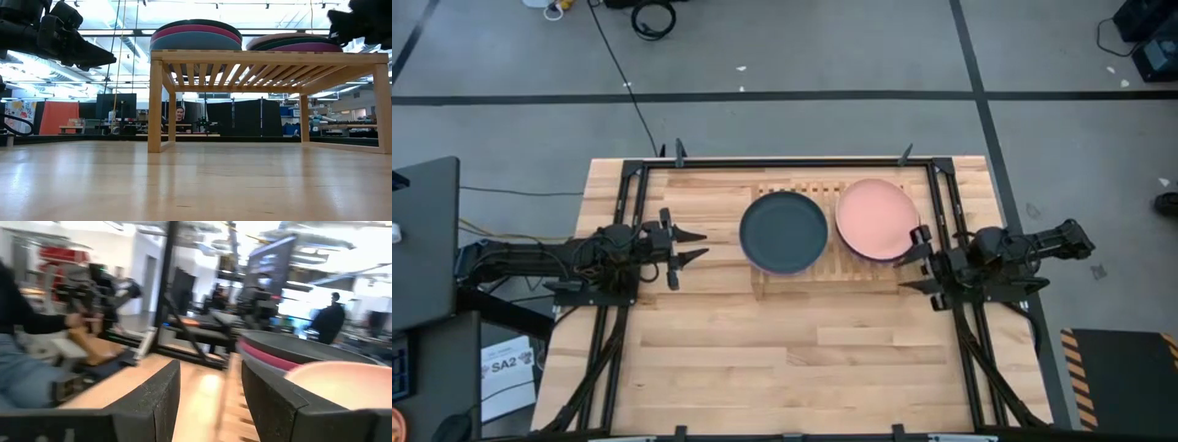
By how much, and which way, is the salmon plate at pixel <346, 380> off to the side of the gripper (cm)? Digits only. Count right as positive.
14.6
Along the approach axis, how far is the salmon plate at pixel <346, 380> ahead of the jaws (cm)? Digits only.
7.7
